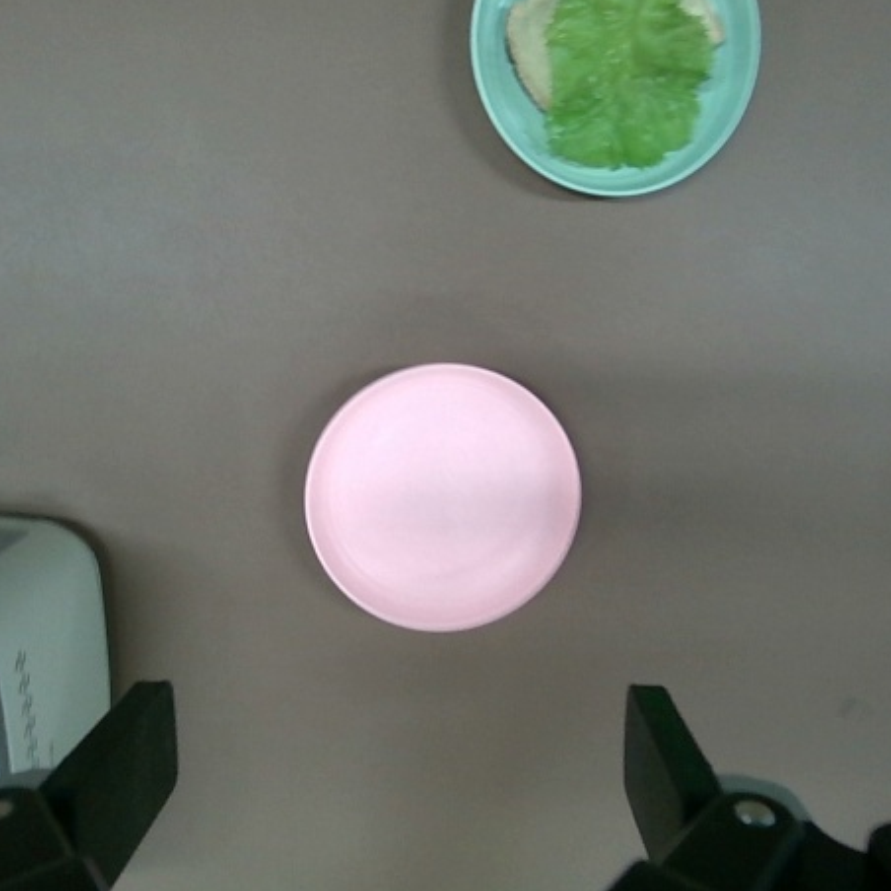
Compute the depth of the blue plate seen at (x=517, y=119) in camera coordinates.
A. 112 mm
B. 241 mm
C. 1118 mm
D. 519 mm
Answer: D. 519 mm
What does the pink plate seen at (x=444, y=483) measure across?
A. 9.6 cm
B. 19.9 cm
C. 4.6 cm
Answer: B. 19.9 cm
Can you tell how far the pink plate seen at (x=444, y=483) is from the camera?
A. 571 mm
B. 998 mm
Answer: A. 571 mm
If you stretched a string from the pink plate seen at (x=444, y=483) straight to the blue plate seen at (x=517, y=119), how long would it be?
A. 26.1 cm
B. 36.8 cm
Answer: A. 26.1 cm
